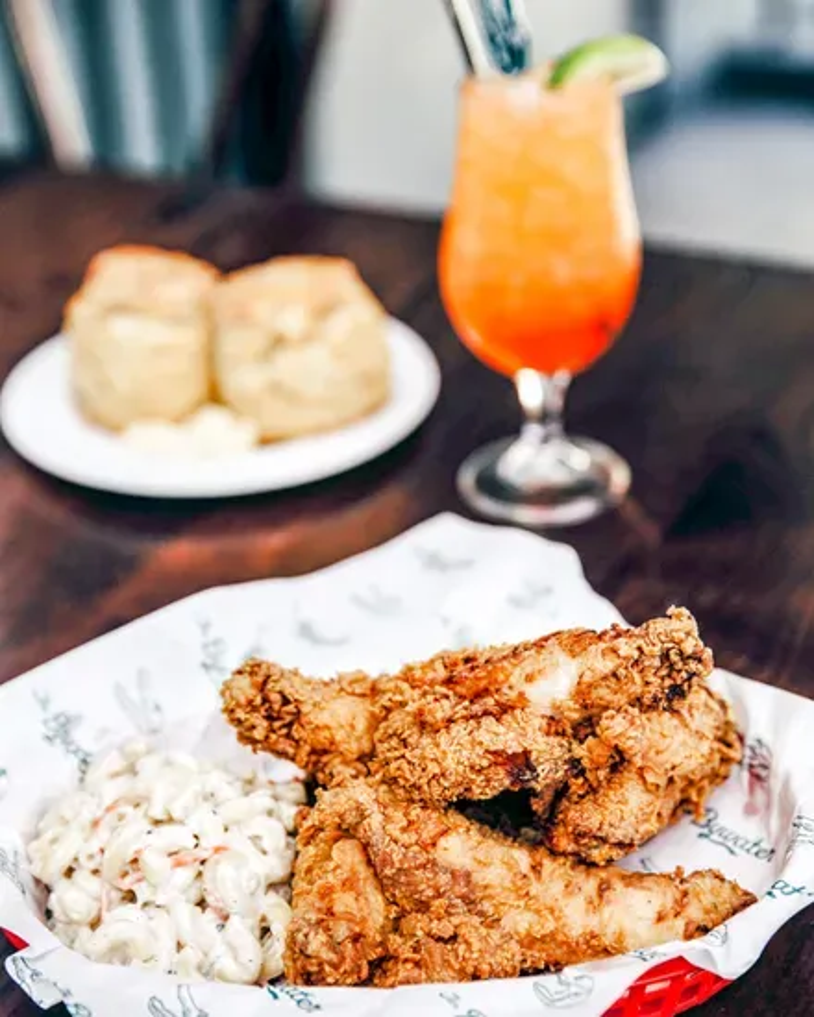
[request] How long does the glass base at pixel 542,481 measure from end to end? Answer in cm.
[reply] Around 7.3cm.
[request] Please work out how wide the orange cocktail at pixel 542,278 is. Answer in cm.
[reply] Around 7.9cm.
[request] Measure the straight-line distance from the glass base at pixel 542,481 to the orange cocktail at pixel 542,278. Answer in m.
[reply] Around 0.088m.
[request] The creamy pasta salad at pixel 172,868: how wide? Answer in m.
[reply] Around 0.080m.
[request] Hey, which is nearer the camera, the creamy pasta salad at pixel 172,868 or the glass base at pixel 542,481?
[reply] The creamy pasta salad.
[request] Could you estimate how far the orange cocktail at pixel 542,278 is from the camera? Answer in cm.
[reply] Around 89.3cm.
